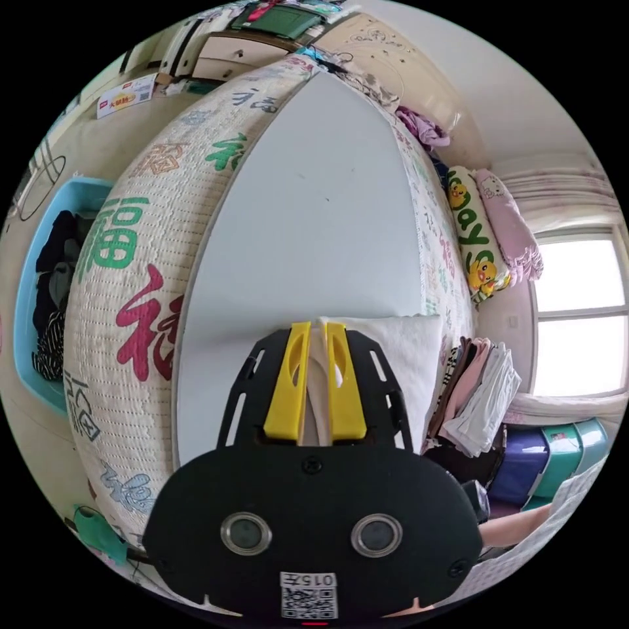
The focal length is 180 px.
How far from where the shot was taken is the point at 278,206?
0.698 feet

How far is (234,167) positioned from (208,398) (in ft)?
0.98

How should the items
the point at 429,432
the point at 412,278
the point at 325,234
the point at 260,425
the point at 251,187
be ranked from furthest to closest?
the point at 429,432 → the point at 412,278 → the point at 325,234 → the point at 251,187 → the point at 260,425

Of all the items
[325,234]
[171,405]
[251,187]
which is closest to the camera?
[171,405]

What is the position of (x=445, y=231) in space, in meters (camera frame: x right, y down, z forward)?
(0.688, -0.484, 0.775)

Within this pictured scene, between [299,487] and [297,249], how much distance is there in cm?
23.4

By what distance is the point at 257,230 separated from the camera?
196 mm

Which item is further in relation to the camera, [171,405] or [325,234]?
[325,234]

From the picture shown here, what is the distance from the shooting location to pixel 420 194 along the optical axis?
0.61 m

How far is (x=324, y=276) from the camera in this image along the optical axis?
9.80 inches

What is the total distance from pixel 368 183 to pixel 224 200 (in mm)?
336

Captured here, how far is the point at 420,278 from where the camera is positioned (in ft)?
1.51

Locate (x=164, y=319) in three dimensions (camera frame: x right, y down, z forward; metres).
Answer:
(-0.157, -0.003, 0.151)

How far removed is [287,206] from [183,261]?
15.1 centimetres

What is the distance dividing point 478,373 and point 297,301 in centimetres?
72.6

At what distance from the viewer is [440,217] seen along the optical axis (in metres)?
0.76

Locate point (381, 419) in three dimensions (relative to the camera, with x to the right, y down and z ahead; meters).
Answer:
(0.025, 0.039, 0.065)

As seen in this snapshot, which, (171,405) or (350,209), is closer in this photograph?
(171,405)

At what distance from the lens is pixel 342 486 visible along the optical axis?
1.58 inches

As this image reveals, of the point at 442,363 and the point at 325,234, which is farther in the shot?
the point at 442,363

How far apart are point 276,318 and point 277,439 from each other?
15.6 cm

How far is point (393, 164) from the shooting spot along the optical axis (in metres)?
0.47

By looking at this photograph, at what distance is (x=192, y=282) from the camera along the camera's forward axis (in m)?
0.16
